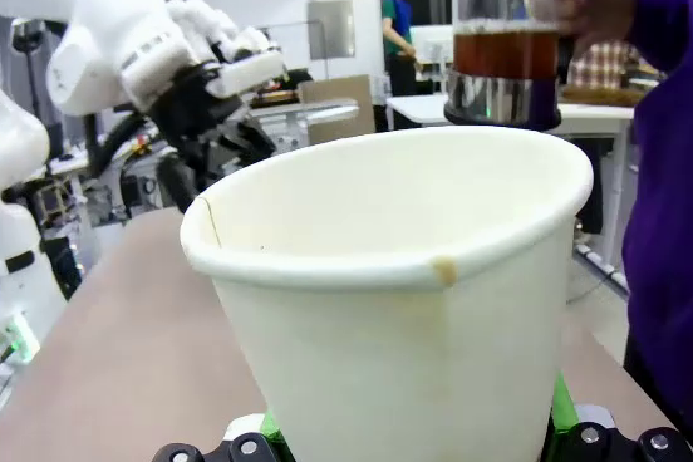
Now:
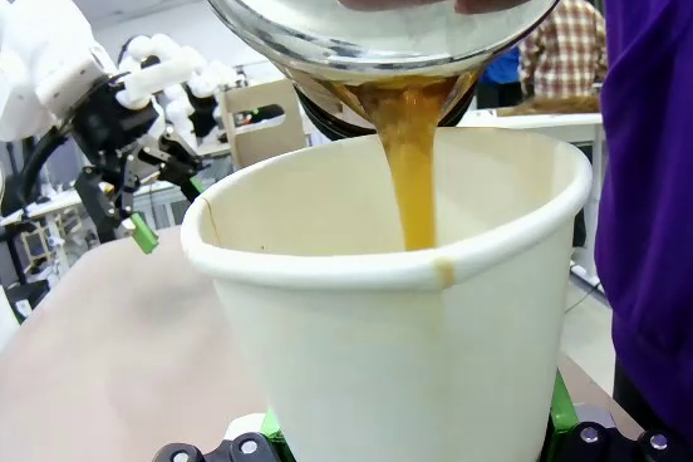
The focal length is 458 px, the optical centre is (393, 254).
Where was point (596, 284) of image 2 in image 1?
[611, 272]
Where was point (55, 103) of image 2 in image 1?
[140, 88]
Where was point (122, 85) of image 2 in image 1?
[212, 76]
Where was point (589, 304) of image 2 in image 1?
[602, 292]
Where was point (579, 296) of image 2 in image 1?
[593, 283]
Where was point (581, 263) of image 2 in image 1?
[597, 249]
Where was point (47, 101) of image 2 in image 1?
[131, 85]
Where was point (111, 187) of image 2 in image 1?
[193, 172]
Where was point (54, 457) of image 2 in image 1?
[141, 436]
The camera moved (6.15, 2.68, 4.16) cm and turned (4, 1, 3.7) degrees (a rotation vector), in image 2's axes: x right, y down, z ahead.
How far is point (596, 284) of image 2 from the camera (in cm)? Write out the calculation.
Match in image 1: (611, 272)
Lens distortion: too large to triangulate
Depth ≈ 215.9 cm
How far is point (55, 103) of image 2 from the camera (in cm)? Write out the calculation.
Match in image 1: (140, 88)
Lens distortion: too large to triangulate
Depth ≈ 32.7 cm
